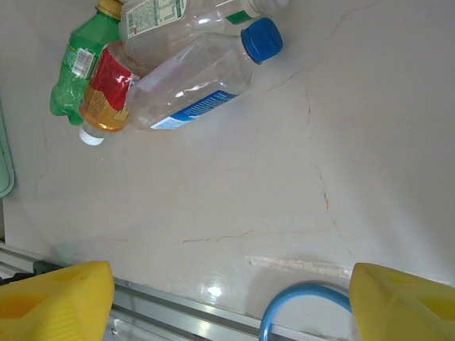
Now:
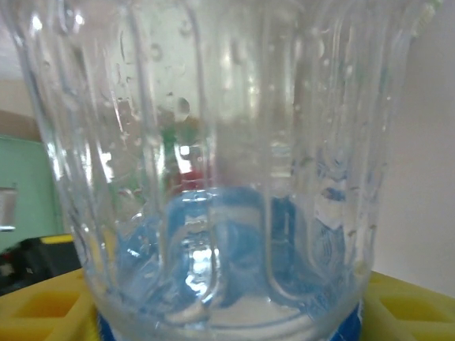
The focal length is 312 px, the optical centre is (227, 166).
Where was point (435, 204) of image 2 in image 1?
[409, 50]
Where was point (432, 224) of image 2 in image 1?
[404, 78]
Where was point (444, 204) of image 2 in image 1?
[420, 48]
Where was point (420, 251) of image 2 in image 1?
[389, 116]
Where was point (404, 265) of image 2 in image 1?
[370, 138]
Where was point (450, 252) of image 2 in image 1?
[427, 110]
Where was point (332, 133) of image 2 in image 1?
out of view
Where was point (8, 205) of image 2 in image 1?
out of view
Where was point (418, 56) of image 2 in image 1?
out of view
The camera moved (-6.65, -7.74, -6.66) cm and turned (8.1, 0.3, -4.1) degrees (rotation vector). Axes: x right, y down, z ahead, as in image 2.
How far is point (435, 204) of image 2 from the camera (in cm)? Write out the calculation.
Same point in image 1: (409, 50)
Lens distortion: small
With the camera's turn undone = (409, 50) rotated by (-8.1, -0.3, 4.1) degrees = (406, 111)
Disparity in y = 111 - 204 = -93 px
Pixels from centre = 111 - 166 = -55 px
Depth = (focal length * move down - pixels from centre * move ahead) / disparity = (312 * (-7.74) - (-55) * (-6.66)) / (-93) = (-2414.88 - 366.3) / (-93) = -2781.18 / (-93) = 29.9 cm
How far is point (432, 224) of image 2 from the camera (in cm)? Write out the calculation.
Same point in image 1: (404, 78)
Lens distortion: small
With the camera's turn undone = (404, 78) rotated by (-8.1, -0.3, 4.1) degrees = (401, 137)
Disparity in y = 137 - 224 = -87 px
Pixels from centre = 137 - 166 = -29 px
Depth = (focal length * move down - pixels from centre * move ahead) / disparity = (312 * (-7.74) - (-29) * (-6.66)) / (-87) = (-2414.88 - 193.14) / (-87) = -2608.02 / (-87) = 30.0 cm
